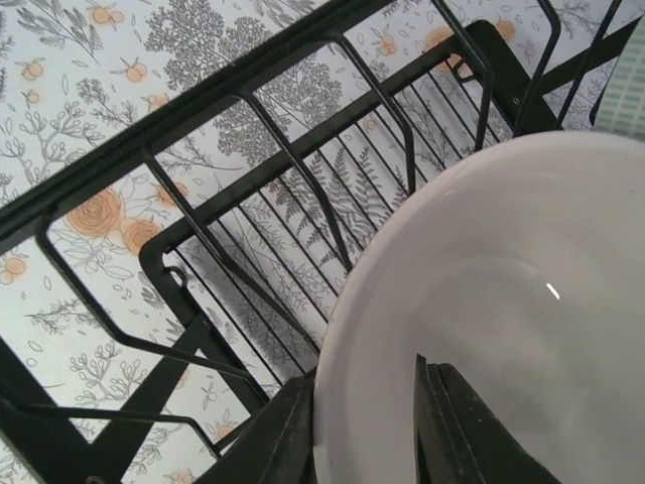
**Has the spot at pixel (231, 317) got more than 82 cm of space between it and the camera?**
No.

**How far is the white bowl at (582, 304) from where the picture was taken in centimeters?**
About 12.4 cm.

**Tell me which of the spot at pixel (31, 183) and the spot at pixel (3, 224) is more distant from the lens.**
The spot at pixel (31, 183).

**Does the spot at pixel (636, 48) lie farther from the camera than the spot at pixel (263, 275)?**
No.

**Estimate the real-world distance between the white bowl at (582, 304) and the spot at pixel (206, 291). Use centimeters.**
About 26.8 cm.

